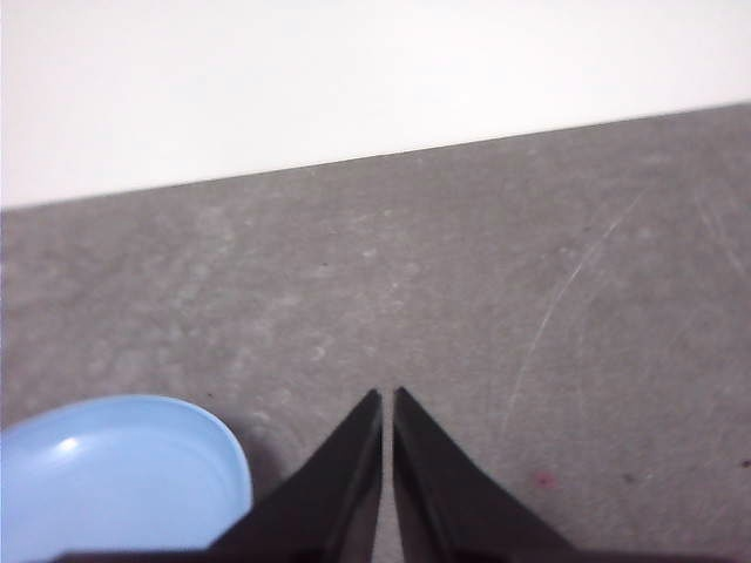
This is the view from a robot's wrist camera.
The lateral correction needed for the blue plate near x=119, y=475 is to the left.
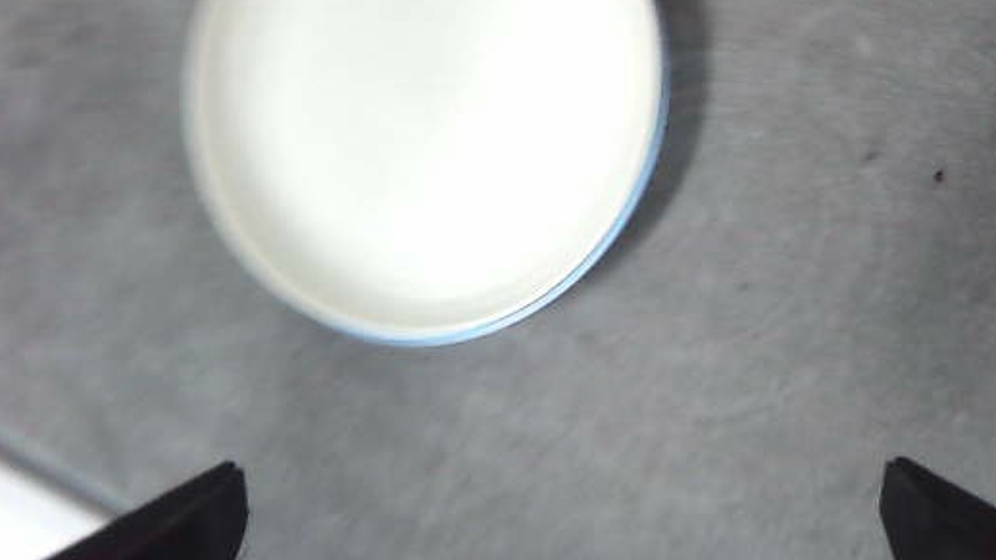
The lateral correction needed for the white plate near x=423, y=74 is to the left.
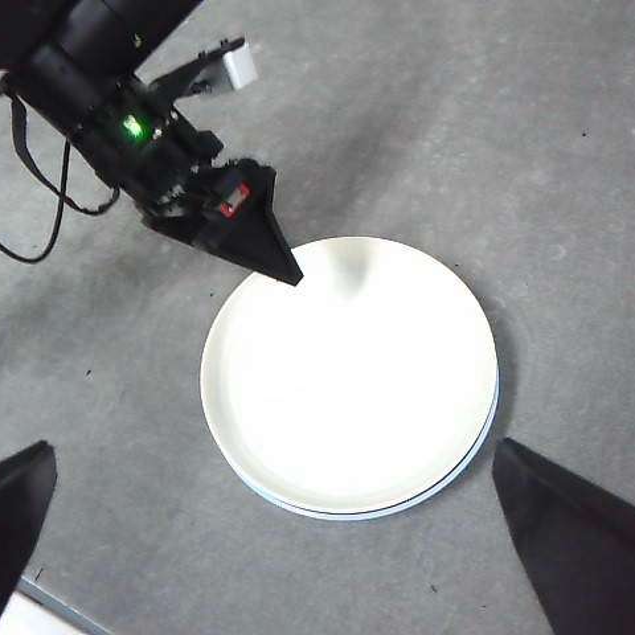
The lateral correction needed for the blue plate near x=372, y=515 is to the right.
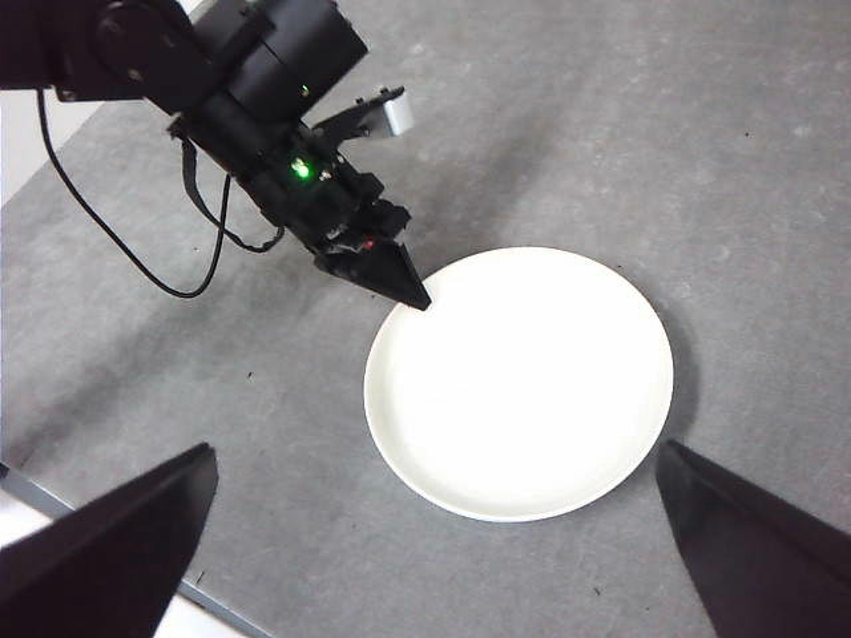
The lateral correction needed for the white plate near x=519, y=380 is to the right.
